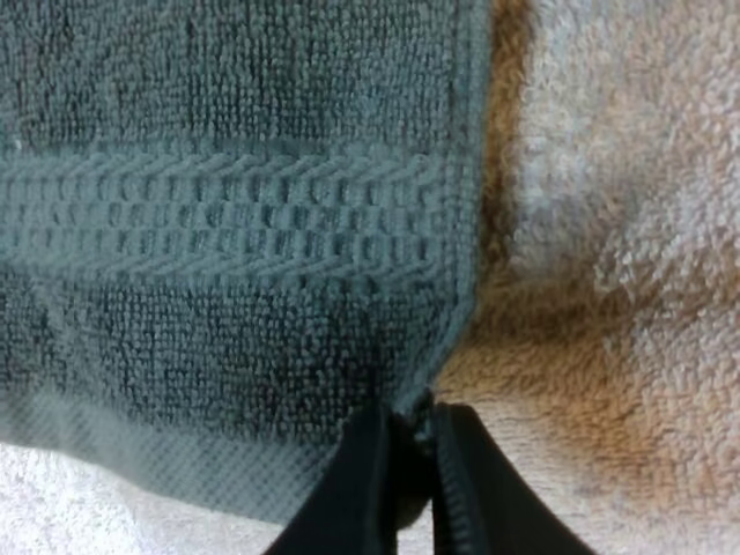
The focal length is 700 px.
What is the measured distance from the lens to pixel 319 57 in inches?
4.97

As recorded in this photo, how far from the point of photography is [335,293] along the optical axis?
12.8cm

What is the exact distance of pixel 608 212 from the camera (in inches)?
5.44

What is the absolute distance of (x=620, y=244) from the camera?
13.9 cm

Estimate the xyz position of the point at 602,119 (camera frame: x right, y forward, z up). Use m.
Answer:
(0.043, 0.136, 0.032)

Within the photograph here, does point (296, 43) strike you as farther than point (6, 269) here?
No

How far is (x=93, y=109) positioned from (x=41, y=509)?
150 millimetres

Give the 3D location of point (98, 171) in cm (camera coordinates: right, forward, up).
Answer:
(-5.8, 14.7, 2.4)

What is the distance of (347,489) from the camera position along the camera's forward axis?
0.243 feet

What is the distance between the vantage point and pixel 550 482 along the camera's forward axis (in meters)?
0.157

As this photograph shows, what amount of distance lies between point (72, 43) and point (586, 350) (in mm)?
124

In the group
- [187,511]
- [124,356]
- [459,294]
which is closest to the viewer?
[459,294]

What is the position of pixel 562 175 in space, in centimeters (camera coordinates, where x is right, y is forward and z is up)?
(3.6, 13.9, 2.2)

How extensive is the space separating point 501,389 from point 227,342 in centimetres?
5.5

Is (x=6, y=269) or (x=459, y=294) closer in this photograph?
(x=459, y=294)

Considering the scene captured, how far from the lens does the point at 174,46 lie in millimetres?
135

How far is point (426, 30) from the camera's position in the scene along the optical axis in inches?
4.64

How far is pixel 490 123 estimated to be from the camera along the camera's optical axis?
0.140m

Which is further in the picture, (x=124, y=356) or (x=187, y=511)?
(x=187, y=511)

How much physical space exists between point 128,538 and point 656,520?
0.155 metres

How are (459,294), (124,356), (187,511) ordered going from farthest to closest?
(187,511) → (124,356) → (459,294)

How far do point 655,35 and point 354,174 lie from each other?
60 mm

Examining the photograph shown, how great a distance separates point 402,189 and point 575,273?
1.71 inches
